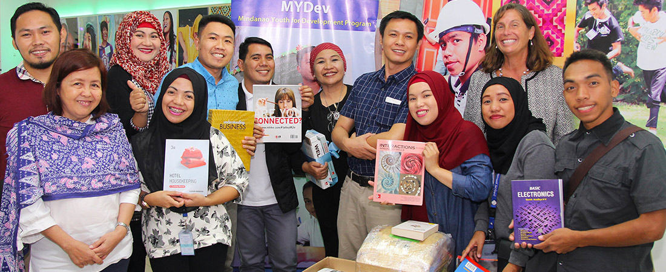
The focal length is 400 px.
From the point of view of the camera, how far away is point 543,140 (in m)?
2.03

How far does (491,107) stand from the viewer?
2258 mm

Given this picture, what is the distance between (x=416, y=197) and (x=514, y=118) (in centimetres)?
70

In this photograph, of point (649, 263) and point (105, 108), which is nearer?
point (649, 263)

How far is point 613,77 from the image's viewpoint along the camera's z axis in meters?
1.86

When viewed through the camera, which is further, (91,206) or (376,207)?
(376,207)

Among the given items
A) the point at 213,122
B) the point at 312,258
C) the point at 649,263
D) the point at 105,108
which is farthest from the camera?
the point at 312,258

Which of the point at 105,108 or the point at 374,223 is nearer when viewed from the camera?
the point at 105,108

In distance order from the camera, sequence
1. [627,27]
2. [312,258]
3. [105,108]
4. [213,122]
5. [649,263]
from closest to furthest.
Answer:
[649,263], [105,108], [213,122], [627,27], [312,258]

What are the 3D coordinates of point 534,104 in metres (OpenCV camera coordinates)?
(1.40, -0.22, 2.77)

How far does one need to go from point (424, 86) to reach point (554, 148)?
75 cm

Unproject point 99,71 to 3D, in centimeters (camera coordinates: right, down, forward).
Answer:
(-129, -36, 221)

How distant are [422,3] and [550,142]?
7.00ft

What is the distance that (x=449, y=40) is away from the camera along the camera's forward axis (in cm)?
362

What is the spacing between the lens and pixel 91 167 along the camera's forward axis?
81.4 inches

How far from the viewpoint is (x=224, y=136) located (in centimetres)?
251

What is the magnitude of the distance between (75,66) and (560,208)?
2.49 metres

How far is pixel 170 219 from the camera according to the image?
2.33m

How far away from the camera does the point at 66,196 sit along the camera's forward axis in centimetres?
201

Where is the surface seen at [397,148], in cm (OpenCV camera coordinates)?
(37, 7, 229)

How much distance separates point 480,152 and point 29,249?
268 centimetres

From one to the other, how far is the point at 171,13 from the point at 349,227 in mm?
3853

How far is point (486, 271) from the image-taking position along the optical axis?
188cm
